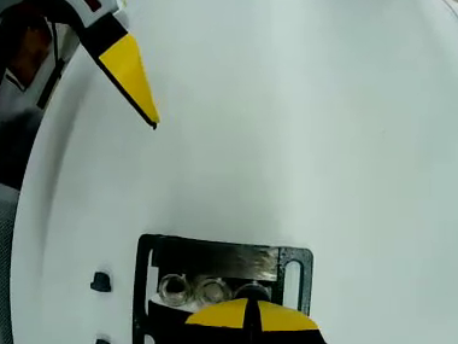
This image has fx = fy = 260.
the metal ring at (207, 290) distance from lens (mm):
137
